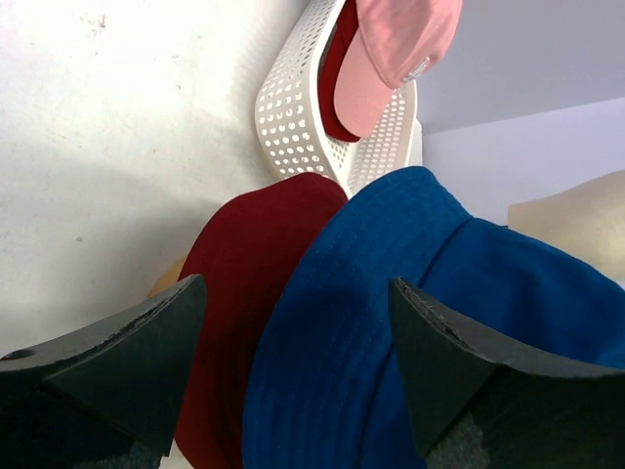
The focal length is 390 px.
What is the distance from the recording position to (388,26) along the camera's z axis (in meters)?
0.42

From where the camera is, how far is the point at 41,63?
0.724ft

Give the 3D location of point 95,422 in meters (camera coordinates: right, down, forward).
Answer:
(-0.042, 0.036, 0.075)

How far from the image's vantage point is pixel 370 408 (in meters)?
0.15

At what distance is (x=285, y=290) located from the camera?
162mm

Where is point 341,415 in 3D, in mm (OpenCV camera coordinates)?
(12, 69, 150)

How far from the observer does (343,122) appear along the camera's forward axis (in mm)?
496

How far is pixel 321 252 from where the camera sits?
165mm

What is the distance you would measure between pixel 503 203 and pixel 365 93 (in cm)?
59.6

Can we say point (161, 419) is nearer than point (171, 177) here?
Yes

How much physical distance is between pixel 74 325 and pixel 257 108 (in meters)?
0.25

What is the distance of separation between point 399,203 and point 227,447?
14.1 centimetres

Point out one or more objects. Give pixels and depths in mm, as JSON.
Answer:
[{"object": "blue hat", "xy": [337, 303], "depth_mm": 162}]

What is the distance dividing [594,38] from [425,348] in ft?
2.61

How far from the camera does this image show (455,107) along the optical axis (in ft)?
2.93

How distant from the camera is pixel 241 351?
0.579 feet

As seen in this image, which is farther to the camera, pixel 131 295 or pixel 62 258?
pixel 131 295
